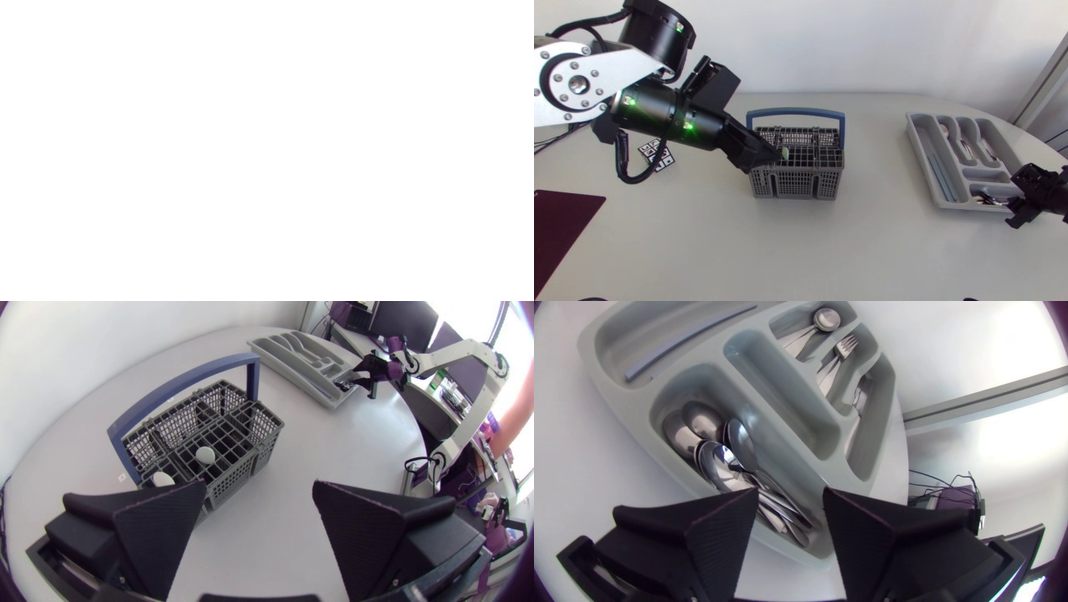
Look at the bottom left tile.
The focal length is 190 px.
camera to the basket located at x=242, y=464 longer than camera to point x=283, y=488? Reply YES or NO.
NO
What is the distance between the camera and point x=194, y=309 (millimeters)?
582 mm
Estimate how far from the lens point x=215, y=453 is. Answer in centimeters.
24.3 cm
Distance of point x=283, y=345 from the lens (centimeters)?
64.3 cm
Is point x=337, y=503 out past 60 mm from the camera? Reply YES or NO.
YES
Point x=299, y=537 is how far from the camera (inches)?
11.7 in
